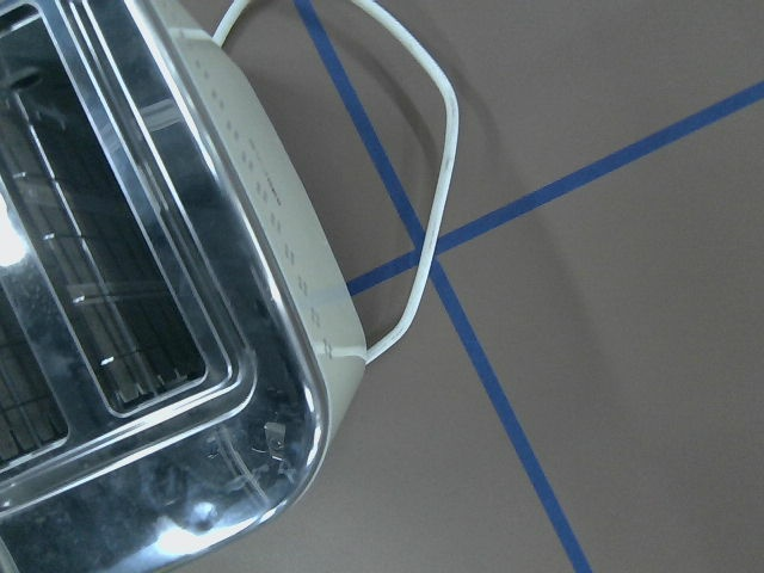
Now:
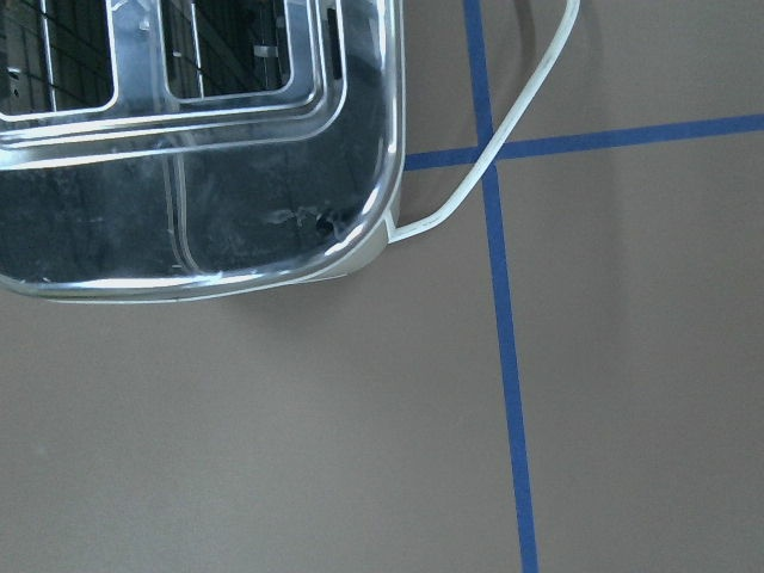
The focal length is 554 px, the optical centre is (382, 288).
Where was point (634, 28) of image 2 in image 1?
[517, 94]
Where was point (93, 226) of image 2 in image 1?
[90, 541]
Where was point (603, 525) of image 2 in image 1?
[654, 551]
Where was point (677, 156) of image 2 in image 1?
[599, 195]
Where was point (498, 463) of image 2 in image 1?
[537, 527]
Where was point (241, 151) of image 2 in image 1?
[188, 440]
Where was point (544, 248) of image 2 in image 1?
[508, 319]
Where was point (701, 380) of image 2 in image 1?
[696, 388]
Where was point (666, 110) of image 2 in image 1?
[574, 157]
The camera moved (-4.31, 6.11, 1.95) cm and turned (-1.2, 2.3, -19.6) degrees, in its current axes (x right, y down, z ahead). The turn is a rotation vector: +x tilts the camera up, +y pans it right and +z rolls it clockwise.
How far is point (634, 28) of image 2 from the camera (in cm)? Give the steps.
Same point in image 1: (517, 94)
Lens distortion: small
With the camera's turn undone = (517, 94) rotated by (1.2, -2.3, 19.6) degrees = (554, 136)
Shift in y = 136 − 28 = 108 px
Pixels from centre = 136 − 288 = -152 px
Depth = (focal length × move down − pixels from centre × move ahead) / shift = (554 × 6.11 − (-152) × 1.95) / 108 = (3384.94 − (-296.4)) / 108 = 3681.34 / 108 = 34.1 cm
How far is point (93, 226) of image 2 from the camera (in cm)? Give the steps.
Same point in image 1: (90, 541)
Lens distortion: small
With the camera's turn undone = (90, 541) rotated by (1.2, -2.3, 19.6) degrees = (-4, 416)
Shift in y = 416 − 226 = 190 px
Pixels from centre = 416 − 288 = 128 px
Depth = (focal length × move down − pixels from centre × move ahead) / shift = (554 × 6.11 − 128 × 1.95) / 190 = (3384.94 − 249.6) / 190 = 3135.34 / 190 = 16.5 cm
